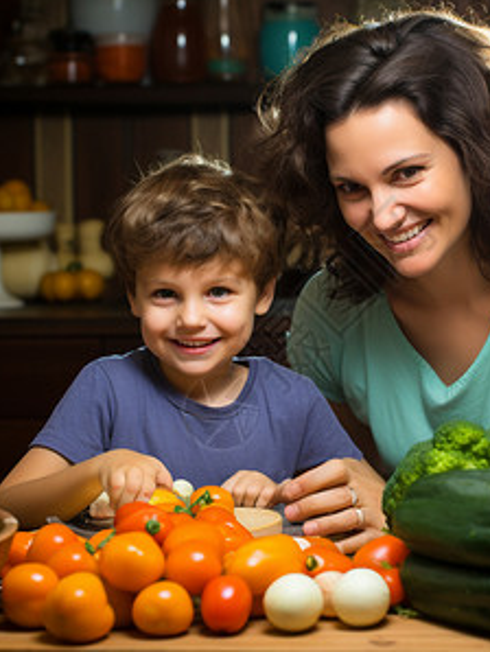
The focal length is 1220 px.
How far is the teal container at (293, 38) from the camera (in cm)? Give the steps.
Endpoints: (274, 1), (274, 77)
Physical size ≈ 19.2 cm
Size in the image = 77 - 1 = 76 px
Depth = focal length × physical size / size in the image = 1220 × 19.2 / 76 = 308.2 cm
